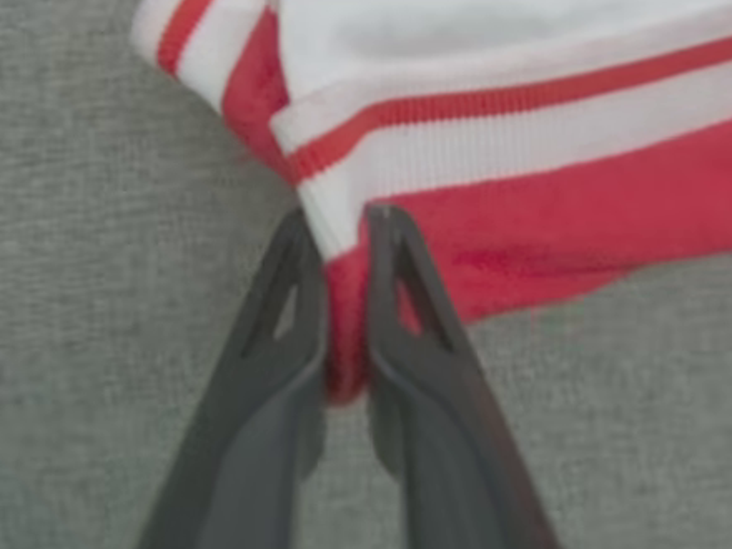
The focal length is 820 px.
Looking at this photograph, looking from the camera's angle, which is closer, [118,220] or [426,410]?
[426,410]

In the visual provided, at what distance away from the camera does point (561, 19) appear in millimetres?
141

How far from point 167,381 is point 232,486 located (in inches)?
2.55

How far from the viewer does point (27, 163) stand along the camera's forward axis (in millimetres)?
127

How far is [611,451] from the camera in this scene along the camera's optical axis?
0.146 meters

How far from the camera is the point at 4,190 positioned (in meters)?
0.126

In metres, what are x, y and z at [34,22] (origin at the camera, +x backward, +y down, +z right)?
(-0.128, -0.042, -0.055)

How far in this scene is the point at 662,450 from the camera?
14.8 cm

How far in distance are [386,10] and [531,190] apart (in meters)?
0.039

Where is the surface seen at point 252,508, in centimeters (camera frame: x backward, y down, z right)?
(-6.8, 1.9, -0.9)

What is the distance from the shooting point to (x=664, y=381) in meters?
0.147

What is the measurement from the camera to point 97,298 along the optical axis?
129 millimetres

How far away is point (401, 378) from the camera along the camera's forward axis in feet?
0.265

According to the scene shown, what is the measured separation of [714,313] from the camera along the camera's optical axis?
14.9 cm

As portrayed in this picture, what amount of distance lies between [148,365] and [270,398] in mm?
59

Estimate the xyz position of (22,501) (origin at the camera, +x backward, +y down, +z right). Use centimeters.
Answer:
(-12.6, 3.5, -5.3)

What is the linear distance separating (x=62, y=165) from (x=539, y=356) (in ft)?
0.283

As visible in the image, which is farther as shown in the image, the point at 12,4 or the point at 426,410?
the point at 12,4

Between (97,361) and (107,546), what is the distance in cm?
2.8

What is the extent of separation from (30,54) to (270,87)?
40mm
